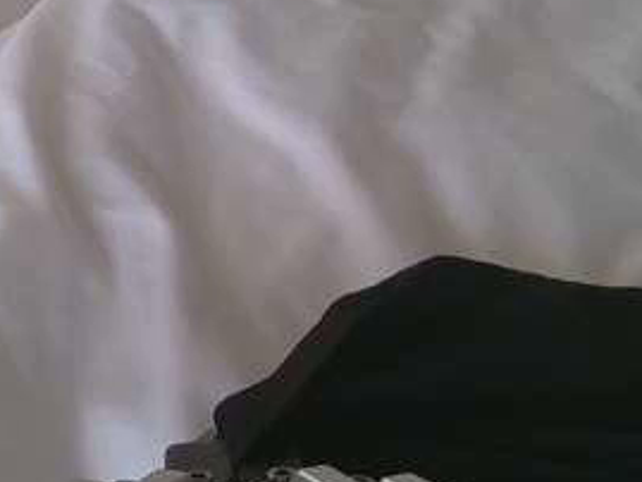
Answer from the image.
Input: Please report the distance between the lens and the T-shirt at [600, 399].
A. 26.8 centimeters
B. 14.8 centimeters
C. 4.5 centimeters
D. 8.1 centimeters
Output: A.
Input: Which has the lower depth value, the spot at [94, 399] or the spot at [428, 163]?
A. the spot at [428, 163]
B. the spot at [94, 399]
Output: B.
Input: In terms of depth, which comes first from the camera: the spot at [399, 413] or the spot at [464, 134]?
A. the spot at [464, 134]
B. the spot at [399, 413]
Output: B.
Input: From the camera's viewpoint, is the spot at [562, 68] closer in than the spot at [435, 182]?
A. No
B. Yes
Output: A.
